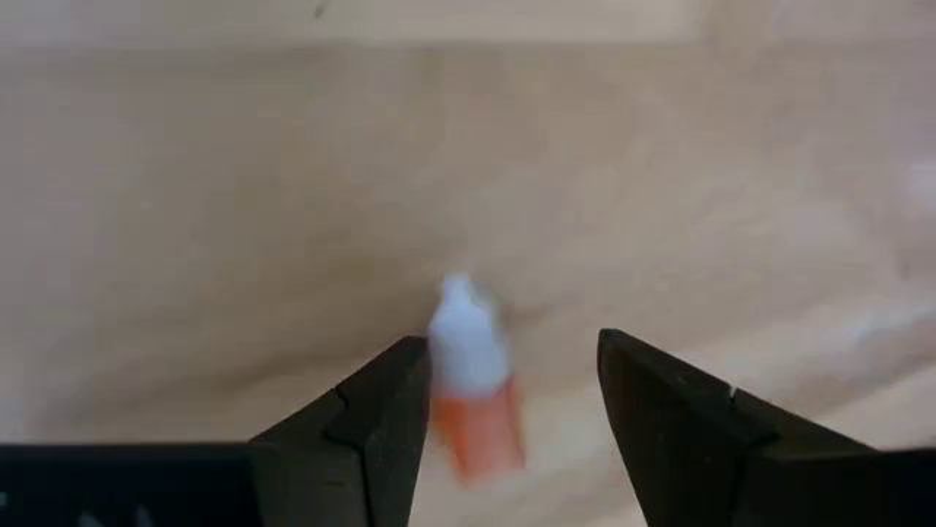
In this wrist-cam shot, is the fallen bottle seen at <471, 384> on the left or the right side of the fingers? left
